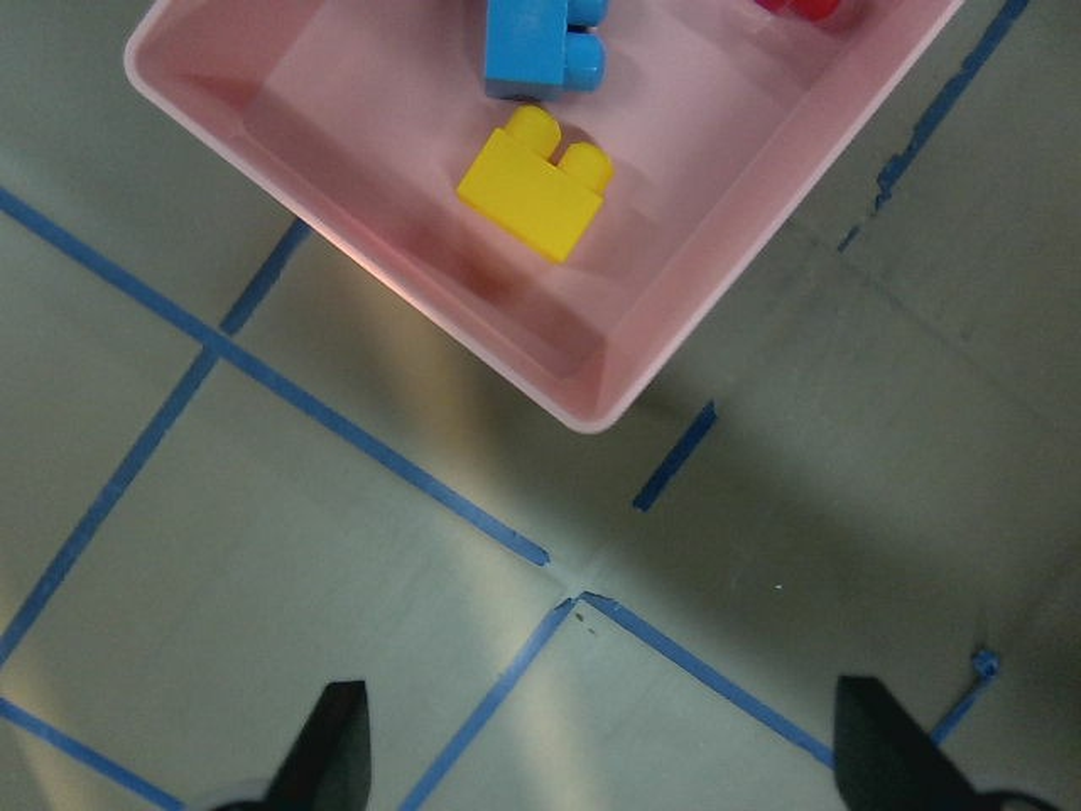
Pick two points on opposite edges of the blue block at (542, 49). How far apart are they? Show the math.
Real size ≈ 5.7 cm
Edges: (487, 49), (603, 49)
Size in the image = 603 - 487 = 116 px
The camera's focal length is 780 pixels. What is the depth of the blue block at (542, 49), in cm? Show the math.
Depth = focal length * real size / size in the image = 780 * 5.7 / 116 = 38.3 cm
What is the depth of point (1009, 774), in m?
0.497
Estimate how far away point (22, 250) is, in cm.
40.3
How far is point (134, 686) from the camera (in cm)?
44.3
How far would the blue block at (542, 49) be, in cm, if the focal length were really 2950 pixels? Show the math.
Depth = focal length * real size / size in the image = 2950 * 5.7 / 116 = 145.0 cm
